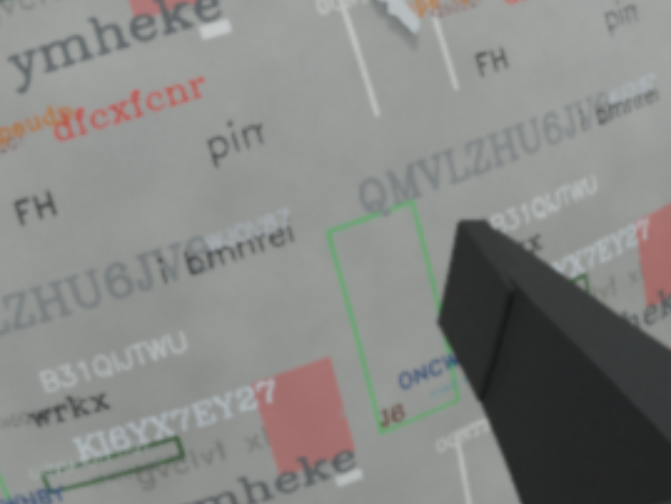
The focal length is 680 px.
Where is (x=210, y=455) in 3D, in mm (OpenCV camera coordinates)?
(-44, 77, 246)

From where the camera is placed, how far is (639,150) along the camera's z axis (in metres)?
0.281

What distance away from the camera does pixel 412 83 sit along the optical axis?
0.245 m

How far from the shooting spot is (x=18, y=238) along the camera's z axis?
0.213 meters

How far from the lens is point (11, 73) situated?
8.01 inches

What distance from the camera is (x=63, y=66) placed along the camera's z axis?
208mm

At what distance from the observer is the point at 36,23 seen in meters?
0.203

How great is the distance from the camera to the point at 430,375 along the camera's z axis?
0.266m

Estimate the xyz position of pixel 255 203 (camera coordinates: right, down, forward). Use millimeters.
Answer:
(-28, -17, 235)

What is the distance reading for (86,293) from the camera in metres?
0.223

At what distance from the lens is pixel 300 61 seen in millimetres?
232
